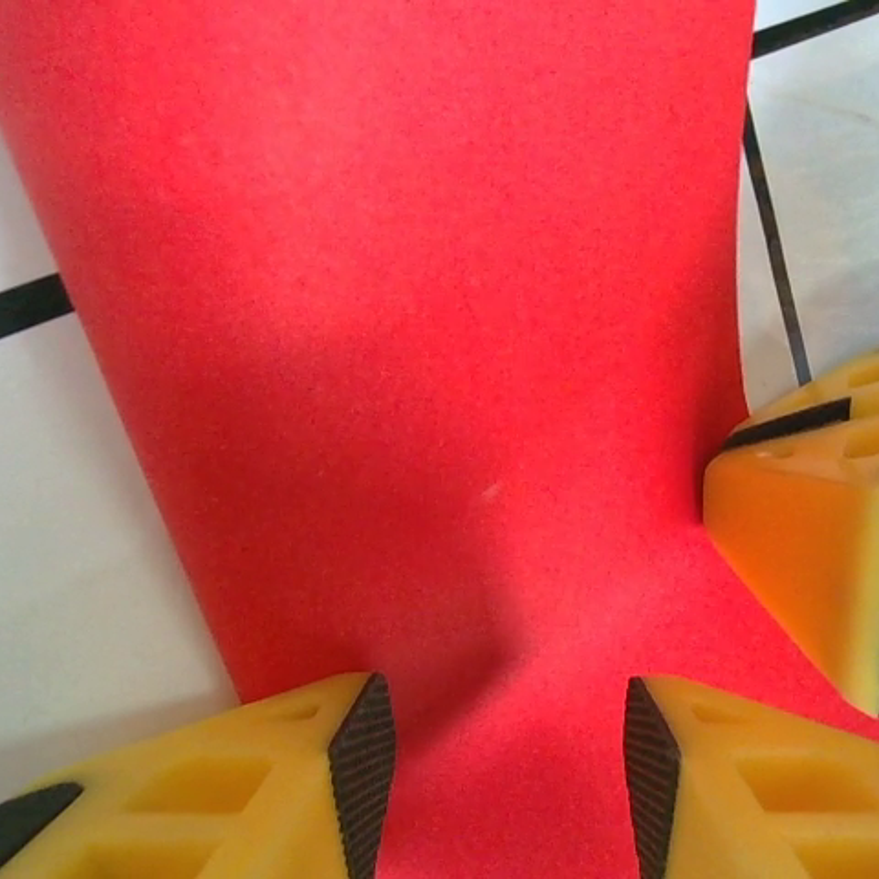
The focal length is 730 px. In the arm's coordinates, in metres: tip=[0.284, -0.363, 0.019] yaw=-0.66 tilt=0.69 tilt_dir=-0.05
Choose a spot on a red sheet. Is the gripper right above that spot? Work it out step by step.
Red sheet: pixel (394, 255)
Going straight down, the gripper lands at: (470, 684)
Offset right in the image ≈ -0.012 m
Offset up in the image ≈ 0.058 m
Image right, in the arm's axes = (cos(yaw), sin(yaw)) = (cos(-0.66), sin(-0.66)) = (0.790, -0.613)
Image up, in the arm's axes = (-sin(yaw), cos(yaw)) = (0.613, 0.790)
Move = offset right × image right + offset up × image up = -0.012 × (0.790, -0.613) + 0.058 × (0.613, 0.790) = (0.026, 0.053) m
Target = tip + move = (0.284, -0.363) + (0.026, 0.053) = (0.310, -0.310) m
Length of the move = √(0.026² + 0.053²) = 0.059 m
Lined up (within 0.02 m)? 0.059 ≥ 0.02, so no
